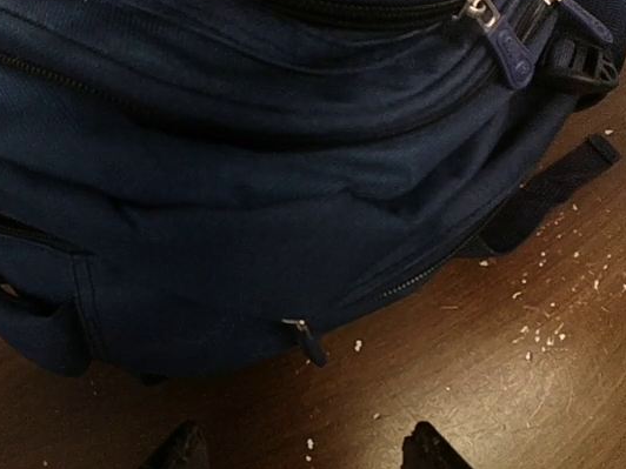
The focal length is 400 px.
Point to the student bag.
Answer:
(208, 156)

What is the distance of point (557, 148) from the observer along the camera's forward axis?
209mm

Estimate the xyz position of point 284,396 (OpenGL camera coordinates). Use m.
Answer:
(-0.013, -0.073, -0.168)

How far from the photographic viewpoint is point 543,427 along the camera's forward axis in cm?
16.1

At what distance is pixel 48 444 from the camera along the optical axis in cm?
15.5

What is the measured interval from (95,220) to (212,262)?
0.027m

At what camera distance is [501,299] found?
0.182 meters

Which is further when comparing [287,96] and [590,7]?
[590,7]

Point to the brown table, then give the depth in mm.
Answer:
[503, 415], 164 mm

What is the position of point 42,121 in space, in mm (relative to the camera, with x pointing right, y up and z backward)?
(-54, 23, -65)

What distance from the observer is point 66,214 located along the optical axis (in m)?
0.075

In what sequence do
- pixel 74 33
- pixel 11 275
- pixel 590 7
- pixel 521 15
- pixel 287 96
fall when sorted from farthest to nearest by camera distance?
pixel 590 7 → pixel 521 15 → pixel 11 275 → pixel 287 96 → pixel 74 33

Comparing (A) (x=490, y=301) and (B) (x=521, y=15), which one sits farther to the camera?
(A) (x=490, y=301)

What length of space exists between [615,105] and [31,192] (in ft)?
1.099

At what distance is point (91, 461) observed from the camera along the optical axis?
0.504 ft

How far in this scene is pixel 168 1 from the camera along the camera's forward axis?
63mm

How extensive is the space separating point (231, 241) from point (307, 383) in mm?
110

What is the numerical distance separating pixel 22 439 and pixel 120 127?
7.72 inches

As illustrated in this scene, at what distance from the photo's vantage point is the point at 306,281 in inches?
3.78
